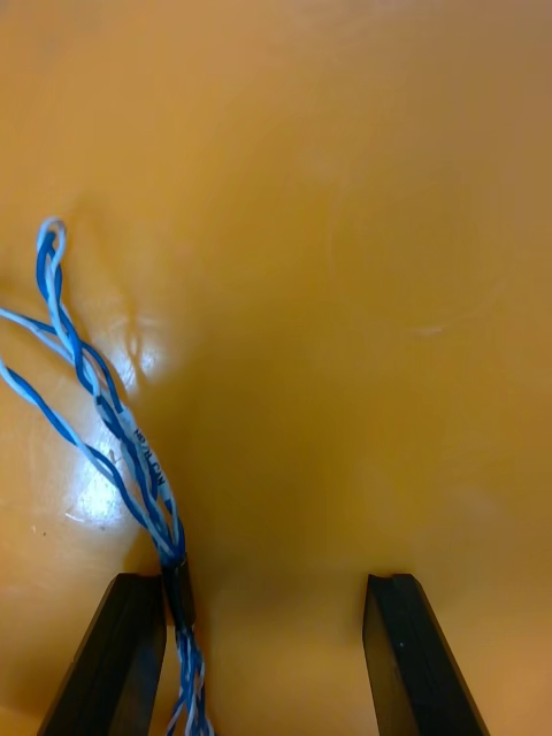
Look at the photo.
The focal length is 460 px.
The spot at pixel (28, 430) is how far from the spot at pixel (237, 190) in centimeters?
The distance is about 6.3 centimeters.
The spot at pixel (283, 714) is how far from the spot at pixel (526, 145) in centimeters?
The distance is about 13.9 centimeters.
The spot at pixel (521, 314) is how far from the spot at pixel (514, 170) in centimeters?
The distance is about 2.4 centimeters.
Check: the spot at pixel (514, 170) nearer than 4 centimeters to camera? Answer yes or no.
no
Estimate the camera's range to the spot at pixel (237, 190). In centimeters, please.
Maybe 7.7 centimeters.
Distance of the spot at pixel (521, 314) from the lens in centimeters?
The camera is 8.1 centimeters from the spot at pixel (521, 314).
